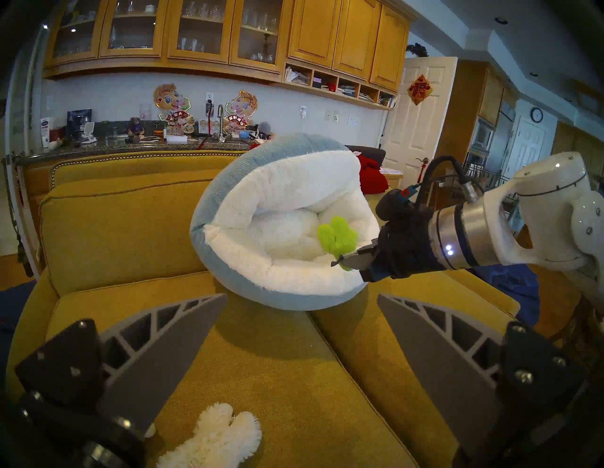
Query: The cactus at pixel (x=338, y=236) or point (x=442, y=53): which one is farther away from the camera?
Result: Point (x=442, y=53).
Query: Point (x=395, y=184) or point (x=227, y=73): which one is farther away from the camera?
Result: Point (x=395, y=184).
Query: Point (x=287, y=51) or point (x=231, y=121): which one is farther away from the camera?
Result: Point (x=231, y=121).
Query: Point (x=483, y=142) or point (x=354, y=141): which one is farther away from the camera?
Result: Point (x=483, y=142).
